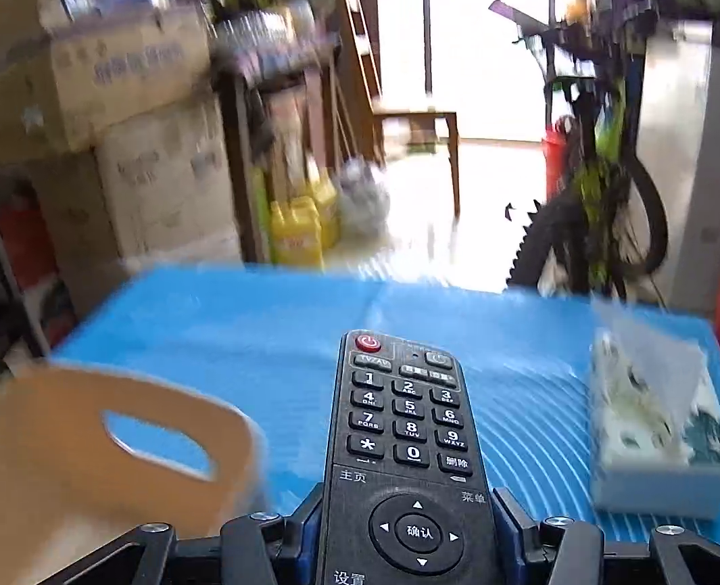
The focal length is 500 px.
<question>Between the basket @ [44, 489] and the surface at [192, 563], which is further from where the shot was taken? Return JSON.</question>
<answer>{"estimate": "basket @ [44, 489]"}</answer>
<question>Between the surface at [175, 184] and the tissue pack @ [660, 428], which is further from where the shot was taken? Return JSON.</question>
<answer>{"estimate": "surface at [175, 184]"}</answer>
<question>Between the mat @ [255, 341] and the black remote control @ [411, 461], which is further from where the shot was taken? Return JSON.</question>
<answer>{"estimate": "mat"}</answer>
